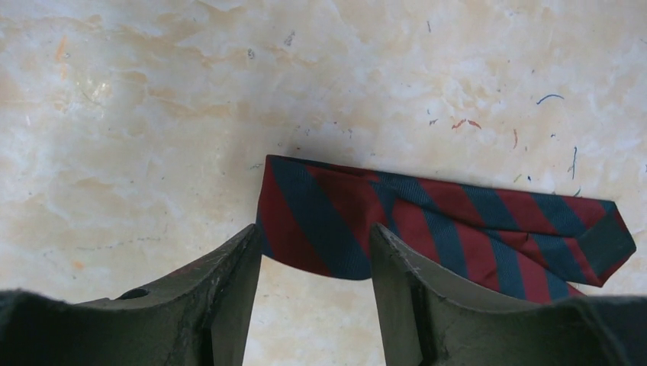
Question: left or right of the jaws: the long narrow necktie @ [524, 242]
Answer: right

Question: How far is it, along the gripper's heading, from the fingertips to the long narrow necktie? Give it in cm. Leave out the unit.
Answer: 4.4

